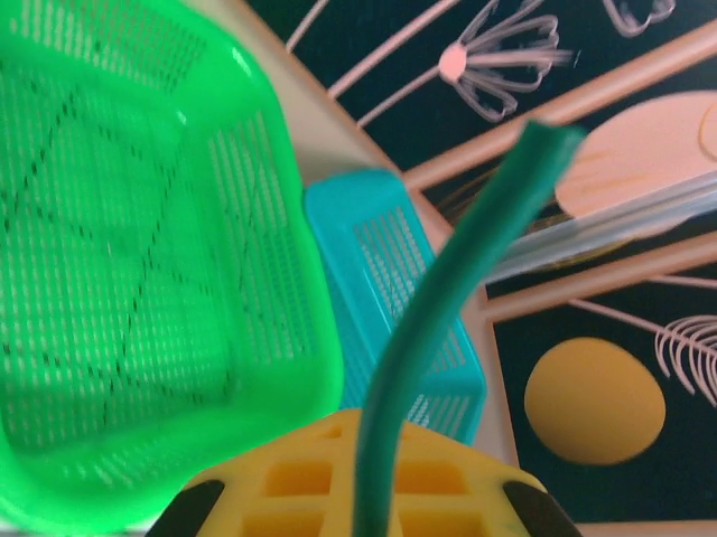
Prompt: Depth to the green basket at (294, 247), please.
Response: 40.9 cm

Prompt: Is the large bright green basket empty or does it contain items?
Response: The visible part of the large bright green basket is empty.

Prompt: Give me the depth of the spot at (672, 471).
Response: 54.4 cm

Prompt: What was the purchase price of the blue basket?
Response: The photo cannot show this.

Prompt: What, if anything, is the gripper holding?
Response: The gripper appears to be holding a dark green, slightly curved strip.

